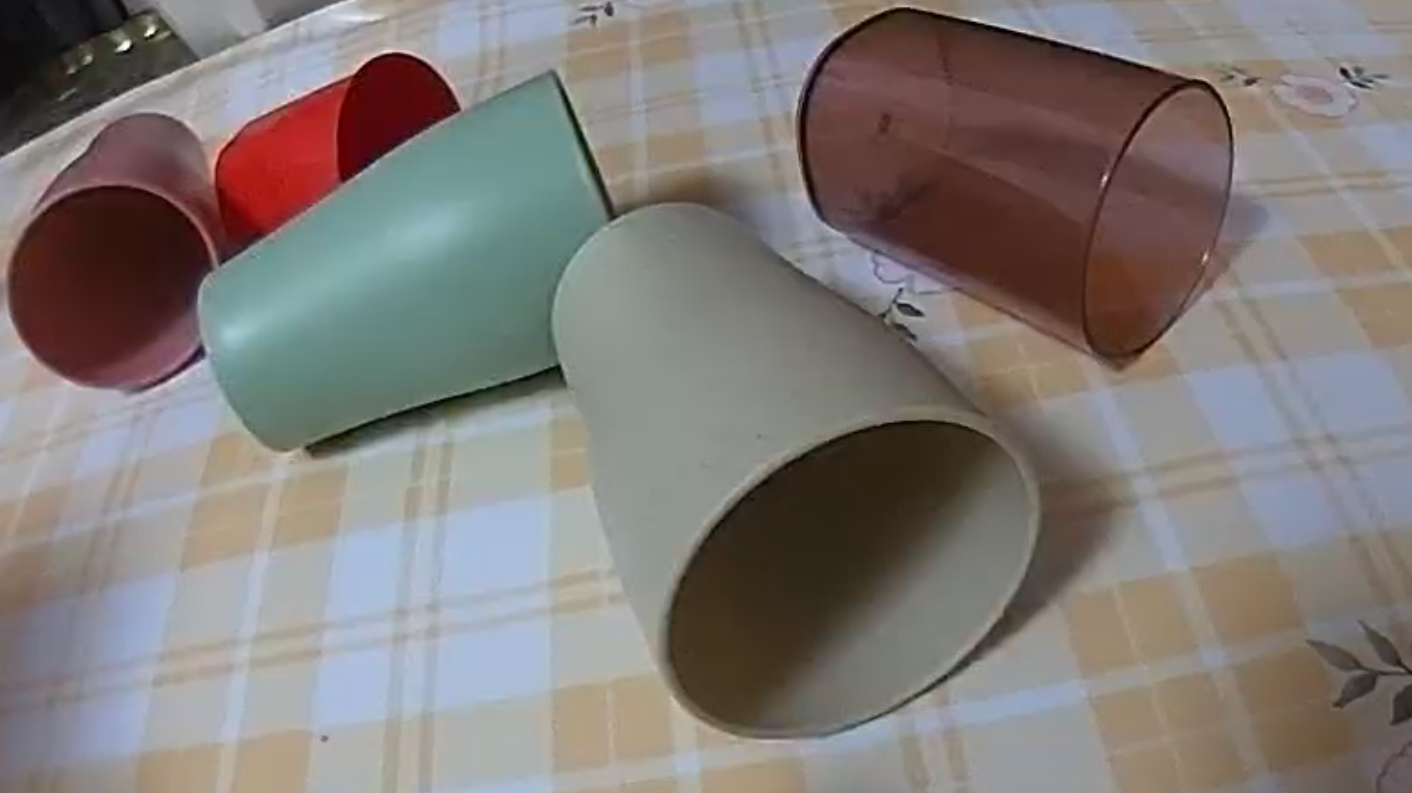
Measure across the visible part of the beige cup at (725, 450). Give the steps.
Real size ~ 11.5 cm
Endpoints: (560, 285), (948, 673)
Size in pixels = sqrt((948 - 560)**2 + (673 - 285)**2) = 549 px
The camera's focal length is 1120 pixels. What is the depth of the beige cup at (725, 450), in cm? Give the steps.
Depth = focal length * real size / size in pixels = 1120 * 11.5 / 549 = 23.5 cm
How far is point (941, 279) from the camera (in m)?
0.28
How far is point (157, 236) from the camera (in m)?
0.32
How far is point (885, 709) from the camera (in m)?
0.21
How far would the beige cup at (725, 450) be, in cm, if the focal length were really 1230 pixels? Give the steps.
Depth = focal length * real size / size in pixels = 1230 * 11.5 / 549 = 25.8 cm
